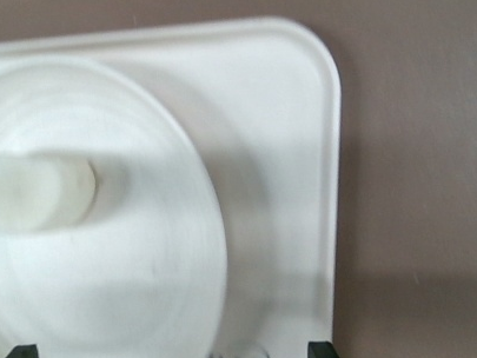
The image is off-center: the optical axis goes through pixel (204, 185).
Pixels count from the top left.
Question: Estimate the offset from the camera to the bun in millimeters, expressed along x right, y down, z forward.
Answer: -83, 3, 223

